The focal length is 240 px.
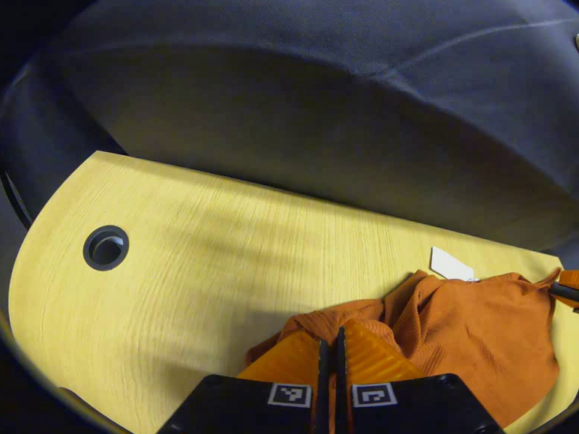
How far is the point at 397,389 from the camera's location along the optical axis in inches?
2.05

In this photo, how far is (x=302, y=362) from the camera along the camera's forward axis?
3.35 inches

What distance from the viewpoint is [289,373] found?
0.078 metres

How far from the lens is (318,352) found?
0.092 meters

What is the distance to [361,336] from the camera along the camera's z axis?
10.3 cm

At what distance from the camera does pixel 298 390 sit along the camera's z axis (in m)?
0.059

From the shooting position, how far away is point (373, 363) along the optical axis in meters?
0.079
